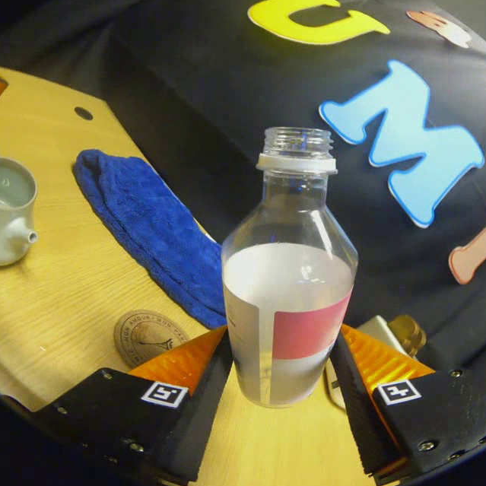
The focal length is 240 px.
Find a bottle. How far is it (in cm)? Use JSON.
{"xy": [289, 278], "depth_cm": 7.6}
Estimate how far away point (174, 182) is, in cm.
50.5
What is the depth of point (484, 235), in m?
0.461
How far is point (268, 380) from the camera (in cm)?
9.8
